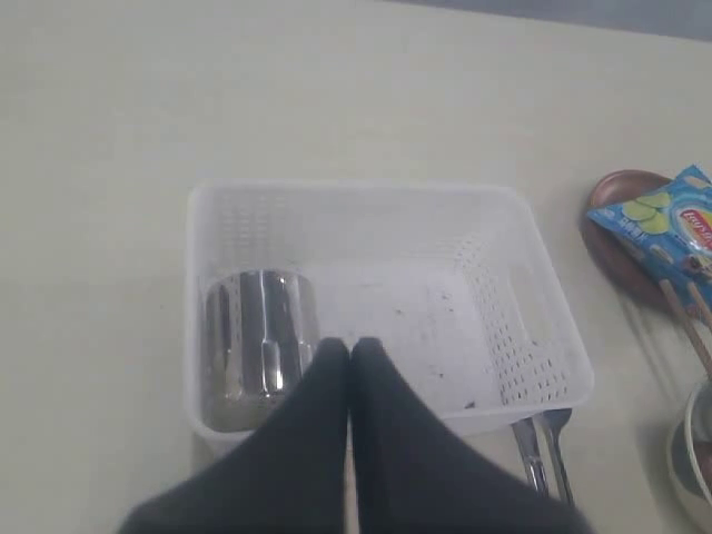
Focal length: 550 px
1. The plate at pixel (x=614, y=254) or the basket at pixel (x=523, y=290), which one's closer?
The basket
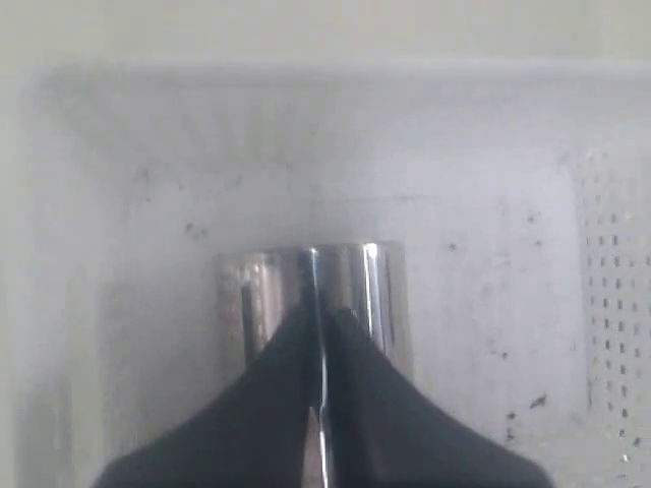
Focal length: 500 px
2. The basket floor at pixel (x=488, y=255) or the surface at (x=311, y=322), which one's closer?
The surface at (x=311, y=322)
